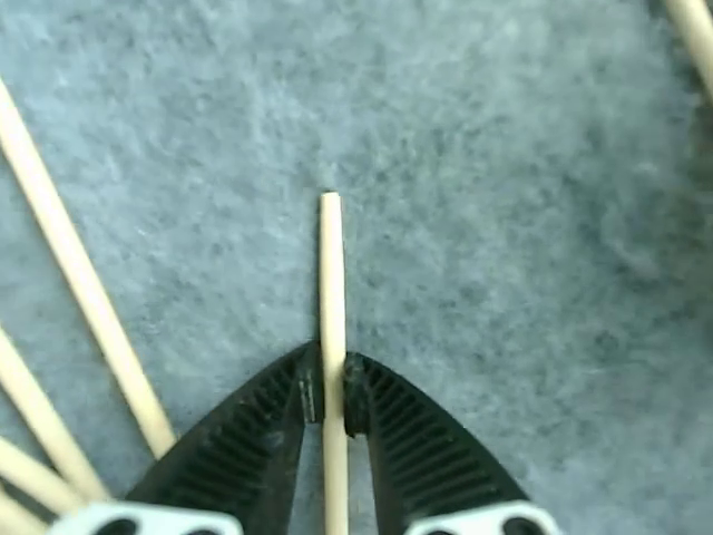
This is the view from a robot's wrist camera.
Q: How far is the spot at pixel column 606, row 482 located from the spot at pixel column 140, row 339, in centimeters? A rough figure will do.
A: 12 centimeters
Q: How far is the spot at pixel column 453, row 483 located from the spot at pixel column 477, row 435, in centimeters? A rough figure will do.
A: 4 centimeters
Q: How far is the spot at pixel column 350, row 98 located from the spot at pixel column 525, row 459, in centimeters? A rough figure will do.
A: 9 centimeters
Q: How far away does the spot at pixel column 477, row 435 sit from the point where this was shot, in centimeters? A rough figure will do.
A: 12 centimeters
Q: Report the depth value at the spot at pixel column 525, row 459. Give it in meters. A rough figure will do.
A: 0.12 meters
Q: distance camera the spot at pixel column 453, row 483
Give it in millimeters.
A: 84 millimeters
